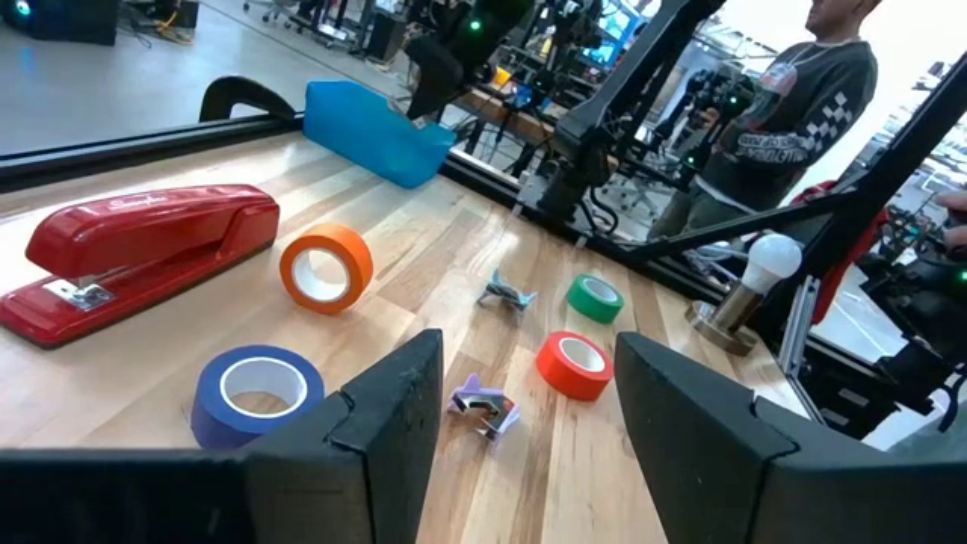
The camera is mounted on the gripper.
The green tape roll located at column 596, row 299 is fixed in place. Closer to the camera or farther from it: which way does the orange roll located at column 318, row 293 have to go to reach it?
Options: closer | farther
farther
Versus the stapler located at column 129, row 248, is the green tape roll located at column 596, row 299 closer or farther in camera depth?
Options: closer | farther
farther
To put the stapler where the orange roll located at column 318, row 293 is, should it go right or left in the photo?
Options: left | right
right
